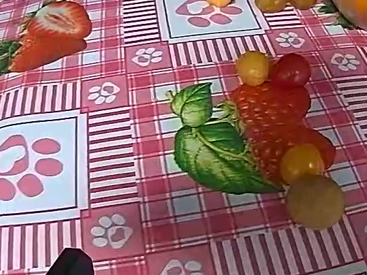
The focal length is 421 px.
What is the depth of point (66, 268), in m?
0.097
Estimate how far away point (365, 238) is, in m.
0.190
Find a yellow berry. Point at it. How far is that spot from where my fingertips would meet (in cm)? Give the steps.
Where the fingertips would meet: at (230, 250), depth ≈ 13.1 cm
Yellow berry: at (300, 162), depth ≈ 19.7 cm
Ahead = object depth − fingertip depth = 19.7 − 13.1 = 6.6 cm
Right of the fingertips ≈ 3.3 cm
Down from the fingertips ≈ -2.4 cm
Straight-line distance = √(ahead² + right² + down²) = √(6.6² + 3.3² + (-2.4)²) = 7.8 cm
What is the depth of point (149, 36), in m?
0.281
